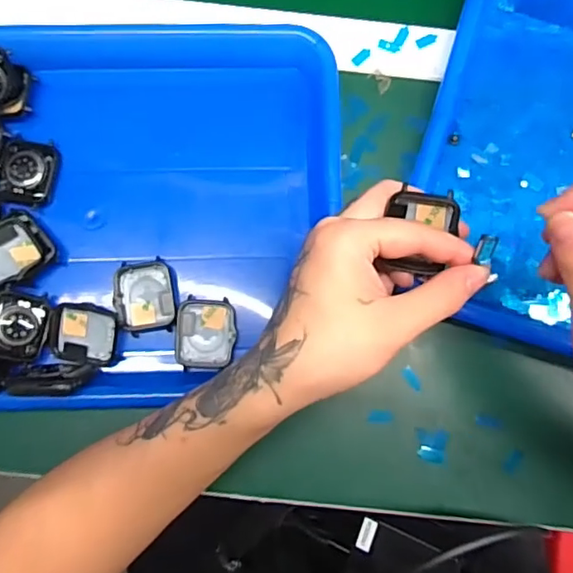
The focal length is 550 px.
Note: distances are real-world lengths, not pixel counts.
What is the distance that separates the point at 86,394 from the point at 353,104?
0.267m

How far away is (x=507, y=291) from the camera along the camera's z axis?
1.209 feet

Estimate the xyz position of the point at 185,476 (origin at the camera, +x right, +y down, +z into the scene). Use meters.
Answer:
(-0.053, 0.100, 0.287)

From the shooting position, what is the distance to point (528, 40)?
1.266 ft

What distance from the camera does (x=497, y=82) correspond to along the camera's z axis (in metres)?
0.382

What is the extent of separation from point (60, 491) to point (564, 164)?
0.380 meters

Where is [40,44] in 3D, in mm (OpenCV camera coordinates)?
(-167, -165, 371)

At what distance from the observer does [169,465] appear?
0.277 m

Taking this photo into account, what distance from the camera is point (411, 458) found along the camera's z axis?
35.8 cm

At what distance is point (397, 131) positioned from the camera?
1.277ft

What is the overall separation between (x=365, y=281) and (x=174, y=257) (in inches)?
6.28

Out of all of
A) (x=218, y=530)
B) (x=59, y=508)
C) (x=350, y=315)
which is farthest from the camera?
(x=218, y=530)

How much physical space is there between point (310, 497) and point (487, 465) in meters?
0.117

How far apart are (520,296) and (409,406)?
10.5 cm

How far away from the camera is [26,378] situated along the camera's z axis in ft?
1.059

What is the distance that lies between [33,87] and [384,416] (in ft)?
1.071

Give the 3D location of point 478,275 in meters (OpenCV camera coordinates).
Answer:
(0.096, -0.006, 0.272)

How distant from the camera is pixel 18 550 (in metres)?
0.290

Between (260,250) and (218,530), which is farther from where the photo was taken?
(218,530)

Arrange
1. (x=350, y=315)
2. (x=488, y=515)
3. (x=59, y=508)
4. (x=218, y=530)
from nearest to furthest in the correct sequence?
(x=350, y=315) < (x=59, y=508) < (x=488, y=515) < (x=218, y=530)

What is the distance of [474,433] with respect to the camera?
1.173ft

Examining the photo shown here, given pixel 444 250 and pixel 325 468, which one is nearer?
pixel 444 250

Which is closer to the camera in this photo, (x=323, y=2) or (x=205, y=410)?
(x=205, y=410)
